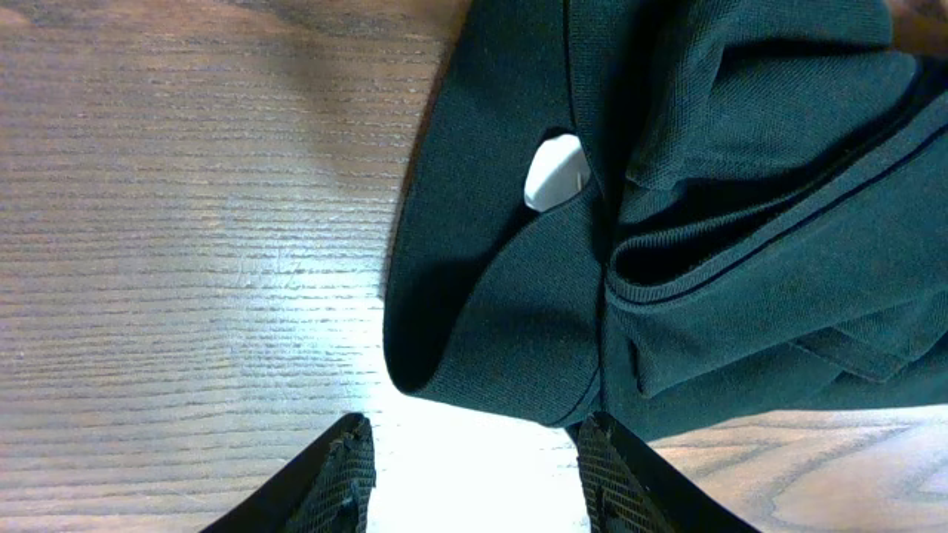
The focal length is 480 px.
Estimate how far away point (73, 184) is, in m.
0.147
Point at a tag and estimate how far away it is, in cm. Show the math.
Position in the image: (556, 169)
Edge pixels: (542, 143), (564, 203)
Size in pixels = √((564 - 542)² + (203 - 143)²) = 64 px
True size ≈ 2.2 cm
Depth = focal length × true size / size in pixels = 480 × 2.2 / 64 = 16.5 cm
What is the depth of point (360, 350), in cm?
18.3
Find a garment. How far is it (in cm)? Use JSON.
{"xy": [682, 222], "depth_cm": 15.2}
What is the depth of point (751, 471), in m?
0.246
